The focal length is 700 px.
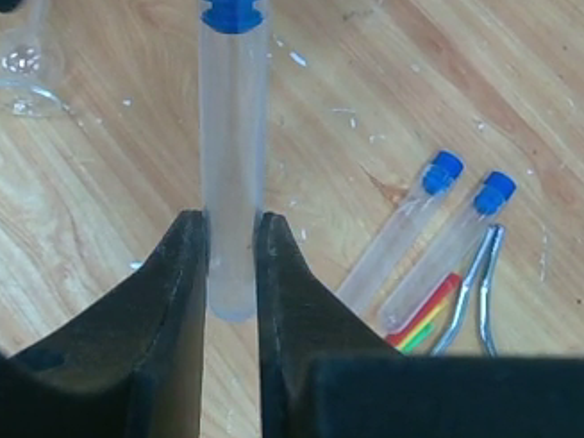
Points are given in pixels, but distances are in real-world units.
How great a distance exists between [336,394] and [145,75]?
11.13 inches

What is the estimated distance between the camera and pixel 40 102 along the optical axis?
29.1cm

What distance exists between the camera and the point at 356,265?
30.0cm

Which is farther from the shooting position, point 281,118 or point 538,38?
point 538,38

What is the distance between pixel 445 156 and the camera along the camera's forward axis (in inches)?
11.85

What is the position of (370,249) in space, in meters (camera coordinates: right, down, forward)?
(0.033, 0.012, 0.301)

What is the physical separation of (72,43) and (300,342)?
0.832 feet

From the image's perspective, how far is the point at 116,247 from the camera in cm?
28.8

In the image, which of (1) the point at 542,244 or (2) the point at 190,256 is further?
(1) the point at 542,244

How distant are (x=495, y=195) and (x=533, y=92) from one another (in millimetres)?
59

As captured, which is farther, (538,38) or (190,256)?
(538,38)

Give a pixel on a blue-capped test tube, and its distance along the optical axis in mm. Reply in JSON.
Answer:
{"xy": [231, 93], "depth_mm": 128}

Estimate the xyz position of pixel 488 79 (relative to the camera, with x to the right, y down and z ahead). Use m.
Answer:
(0.091, -0.065, 0.320)

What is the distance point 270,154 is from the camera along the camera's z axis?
302 millimetres

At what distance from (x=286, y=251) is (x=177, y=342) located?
3.6 centimetres

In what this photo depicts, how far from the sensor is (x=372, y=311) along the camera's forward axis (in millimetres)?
298

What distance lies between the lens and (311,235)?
29.9cm

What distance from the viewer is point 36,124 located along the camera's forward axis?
291mm
